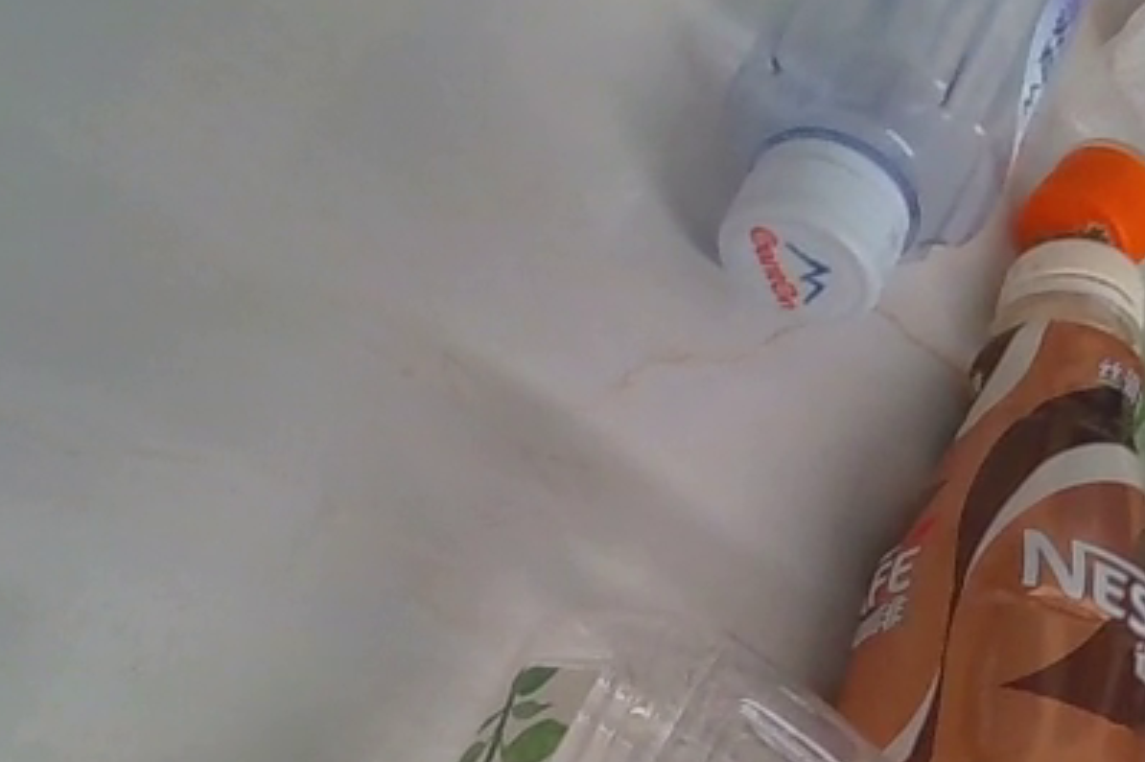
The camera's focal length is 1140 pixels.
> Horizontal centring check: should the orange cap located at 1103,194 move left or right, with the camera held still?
Left
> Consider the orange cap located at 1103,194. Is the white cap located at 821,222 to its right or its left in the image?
Left
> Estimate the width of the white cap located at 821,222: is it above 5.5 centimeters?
No
